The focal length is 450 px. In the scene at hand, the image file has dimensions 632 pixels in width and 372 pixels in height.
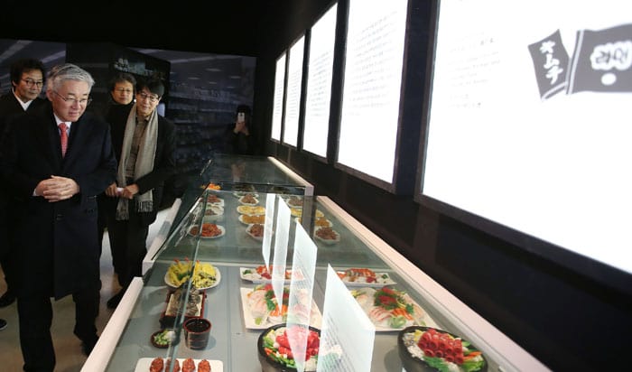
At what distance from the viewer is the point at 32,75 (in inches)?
125

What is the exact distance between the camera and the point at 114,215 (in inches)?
128

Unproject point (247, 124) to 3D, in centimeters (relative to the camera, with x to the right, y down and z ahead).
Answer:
(-105, -96, 689)

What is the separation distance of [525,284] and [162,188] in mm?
3026

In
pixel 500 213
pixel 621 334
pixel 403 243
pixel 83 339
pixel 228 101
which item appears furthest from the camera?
pixel 228 101

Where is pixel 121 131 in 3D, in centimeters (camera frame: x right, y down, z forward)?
(-146, -41, 334)

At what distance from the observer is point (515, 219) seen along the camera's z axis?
100cm

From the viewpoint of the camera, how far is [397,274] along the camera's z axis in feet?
4.13

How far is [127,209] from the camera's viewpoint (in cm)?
322

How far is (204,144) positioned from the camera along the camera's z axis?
8211mm

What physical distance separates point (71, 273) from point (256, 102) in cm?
575

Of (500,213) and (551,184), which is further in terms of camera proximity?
(500,213)

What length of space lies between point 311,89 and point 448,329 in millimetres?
2529

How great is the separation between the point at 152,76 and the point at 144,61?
0.26m

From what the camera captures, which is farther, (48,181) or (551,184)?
(48,181)

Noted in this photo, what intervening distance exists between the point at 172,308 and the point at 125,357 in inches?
11.7

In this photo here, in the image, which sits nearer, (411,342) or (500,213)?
(411,342)

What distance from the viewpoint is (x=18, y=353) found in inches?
107

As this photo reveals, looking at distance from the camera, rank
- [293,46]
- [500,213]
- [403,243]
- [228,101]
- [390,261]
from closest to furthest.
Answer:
[500,213]
[390,261]
[403,243]
[293,46]
[228,101]

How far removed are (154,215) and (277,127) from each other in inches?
79.2

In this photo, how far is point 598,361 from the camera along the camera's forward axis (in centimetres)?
83

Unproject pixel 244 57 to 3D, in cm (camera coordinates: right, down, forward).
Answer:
(-132, -237, 823)

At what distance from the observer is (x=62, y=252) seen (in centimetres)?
229
